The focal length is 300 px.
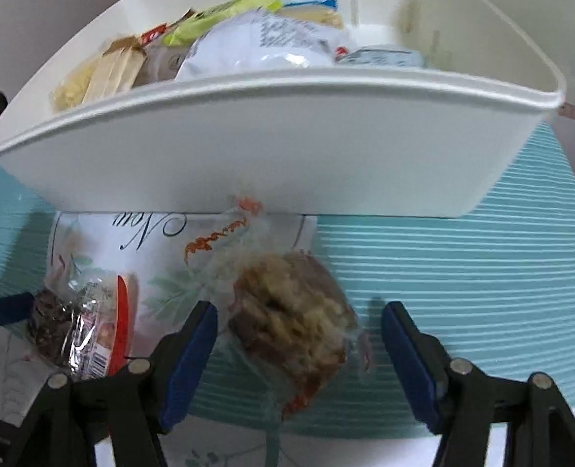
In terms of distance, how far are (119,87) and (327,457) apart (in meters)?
0.231

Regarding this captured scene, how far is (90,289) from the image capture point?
148mm

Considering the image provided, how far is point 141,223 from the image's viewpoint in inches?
6.60

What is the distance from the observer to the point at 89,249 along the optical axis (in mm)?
166

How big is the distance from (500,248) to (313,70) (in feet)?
0.417

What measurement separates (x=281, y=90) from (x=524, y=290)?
143 mm

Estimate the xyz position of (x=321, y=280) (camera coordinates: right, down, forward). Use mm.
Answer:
(12, 17, 110)

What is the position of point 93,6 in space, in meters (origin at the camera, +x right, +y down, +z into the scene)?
(-0.835, -0.944, 0.795)

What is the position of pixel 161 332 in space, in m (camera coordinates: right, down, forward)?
(-0.062, 0.049, 0.134)

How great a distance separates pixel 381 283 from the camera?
13.0 cm

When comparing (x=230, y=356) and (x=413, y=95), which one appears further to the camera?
(x=230, y=356)

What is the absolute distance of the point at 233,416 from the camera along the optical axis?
111mm

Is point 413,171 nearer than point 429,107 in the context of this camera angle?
No

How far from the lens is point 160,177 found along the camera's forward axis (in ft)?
0.424

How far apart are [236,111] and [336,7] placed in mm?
237

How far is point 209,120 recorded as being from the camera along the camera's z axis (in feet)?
0.306

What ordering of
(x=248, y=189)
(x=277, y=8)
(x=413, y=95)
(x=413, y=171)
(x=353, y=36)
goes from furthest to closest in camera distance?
(x=353, y=36)
(x=277, y=8)
(x=248, y=189)
(x=413, y=171)
(x=413, y=95)

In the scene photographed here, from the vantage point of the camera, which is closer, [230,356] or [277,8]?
[230,356]

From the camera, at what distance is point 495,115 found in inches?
2.81

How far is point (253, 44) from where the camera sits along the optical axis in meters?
0.101

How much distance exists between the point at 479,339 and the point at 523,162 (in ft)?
0.401

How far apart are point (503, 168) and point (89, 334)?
217mm

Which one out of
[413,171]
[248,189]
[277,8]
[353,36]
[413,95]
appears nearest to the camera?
[413,95]
